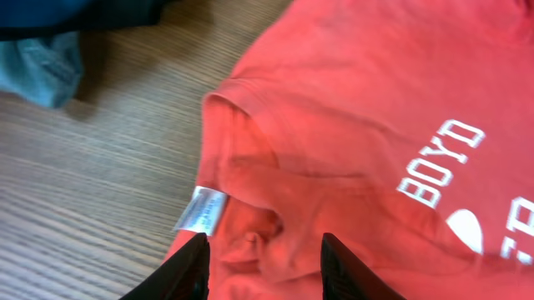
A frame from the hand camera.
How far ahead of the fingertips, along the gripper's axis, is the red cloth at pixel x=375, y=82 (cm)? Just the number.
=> 15.6
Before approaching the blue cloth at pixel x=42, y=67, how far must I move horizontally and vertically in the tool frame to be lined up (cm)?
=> left: 13.5; up: 4.7
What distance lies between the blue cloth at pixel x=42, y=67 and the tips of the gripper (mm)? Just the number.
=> 172
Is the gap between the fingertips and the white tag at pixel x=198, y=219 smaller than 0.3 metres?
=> Yes.
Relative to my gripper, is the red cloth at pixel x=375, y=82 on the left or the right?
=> right
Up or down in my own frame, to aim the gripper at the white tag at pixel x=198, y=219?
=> down
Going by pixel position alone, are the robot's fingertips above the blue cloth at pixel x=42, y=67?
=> No.
